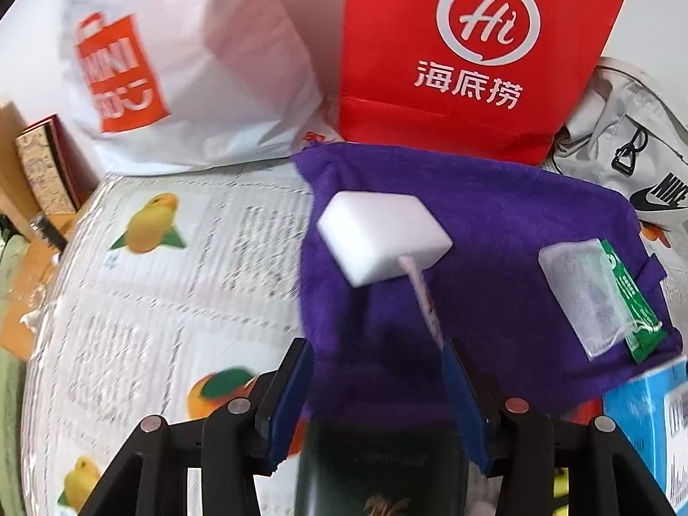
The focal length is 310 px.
[request] The white sponge block: how wide (metres)? Answer in JSON.
[reply] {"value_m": 0.057}
[request] What's the range from the camera to the red paper bag at (473, 36) (metres)? Answer in JSON.
[reply] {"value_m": 0.188}
[request] As seen in the photo, which lies farther from the camera: the white plastic bag at (180, 46) or the purple towel? Answer in JSON.
[reply] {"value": "purple towel"}
[request] Does the dark box or the fruit-print cloth sit farther from the camera? Answer in JSON.
[reply] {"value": "fruit-print cloth"}
[request] i need the depth for the white sponge block
Report lengths in metres. Answer in JSON.
[reply] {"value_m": 0.177}
[request] depth from camera for the green packet
Report lengths in metres. Answer in JSON.
[reply] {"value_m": 0.230}
